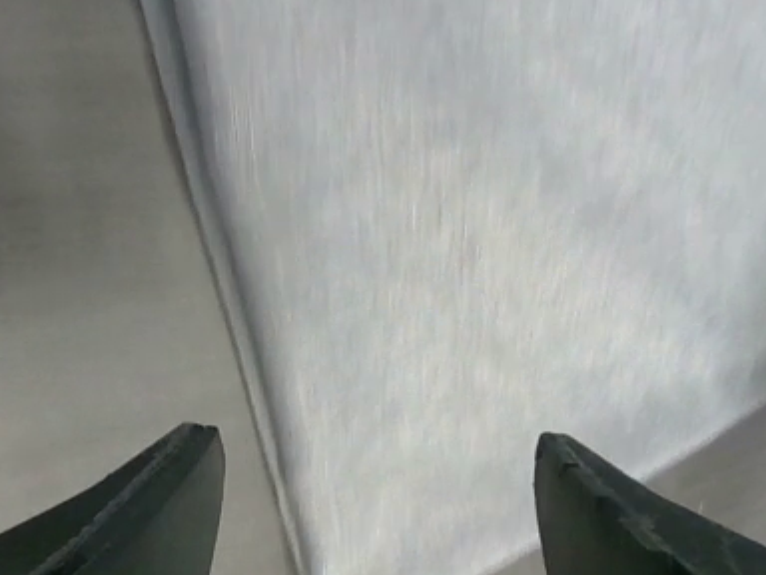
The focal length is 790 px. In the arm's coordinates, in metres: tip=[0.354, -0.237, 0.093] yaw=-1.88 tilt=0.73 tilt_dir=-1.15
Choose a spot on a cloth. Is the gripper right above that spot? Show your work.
Cloth: at (485, 100)
Where the gripper would land: (209, 312)
Gap right in the image ≈ 0.090 m
Gap up in the image ≈ 0.050 m
Image right, in the arm's axes = (cos(yaw), sin(yaw)) = (cos(-1.88), sin(-1.88)) = (-0.304, -0.953)
Image up, in the arm's axes = (-sin(yaw), cos(yaw)) = (0.953, -0.304)
Move = gap right × image right + gap up × image up = 0.090 × (-0.304, -0.953) + 0.050 × (0.953, -0.304) = (0.020, -0.101) m
Goal = tip + move = (0.354, -0.237) + (0.020, -0.101) = (0.374, -0.338) m
Distance to move = √(0.020² + (-0.101)²) = 0.103 m
Lined up (within 0.02 m)? 0.103 ≥ 0.02, so no
